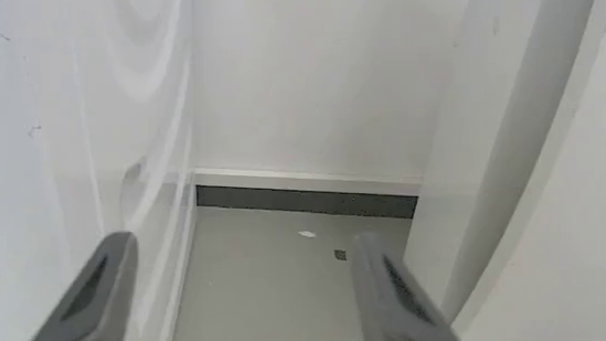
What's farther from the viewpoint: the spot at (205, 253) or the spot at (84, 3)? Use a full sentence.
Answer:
Of the spot at (205, 253) and the spot at (84, 3), the more remote from the camera is the spot at (205, 253).
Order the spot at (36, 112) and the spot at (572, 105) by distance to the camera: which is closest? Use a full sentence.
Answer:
Between the spot at (36, 112) and the spot at (572, 105), the one more in the foreground is the spot at (36, 112).
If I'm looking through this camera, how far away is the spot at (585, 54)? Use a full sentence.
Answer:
The spot at (585, 54) is at a depth of 39.8 centimeters.
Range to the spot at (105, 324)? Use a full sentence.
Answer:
Along the camera's viewing axis, the spot at (105, 324) is 8.3 centimeters out.
